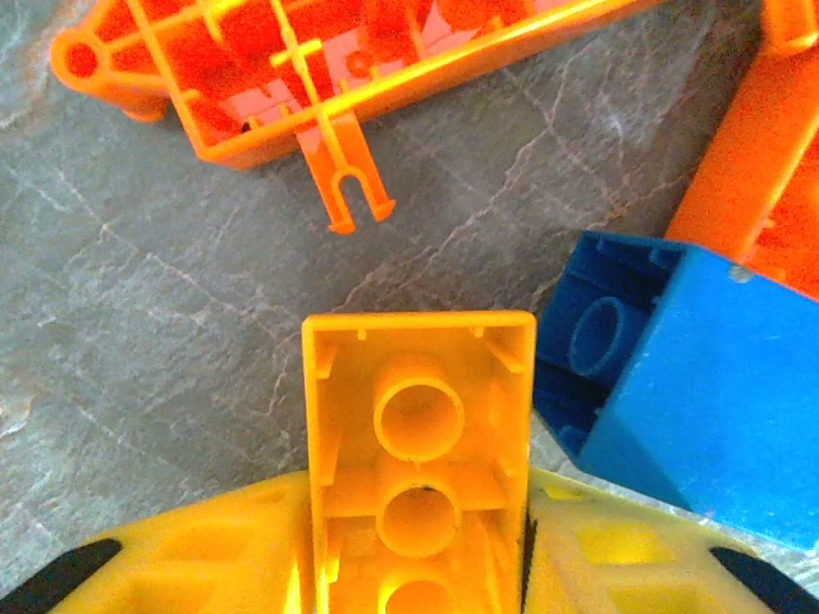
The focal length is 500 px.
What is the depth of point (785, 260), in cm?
8.2
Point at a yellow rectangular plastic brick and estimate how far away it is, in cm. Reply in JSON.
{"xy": [419, 397], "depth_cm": 8.0}
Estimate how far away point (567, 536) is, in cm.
6.6
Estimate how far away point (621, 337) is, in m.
0.068
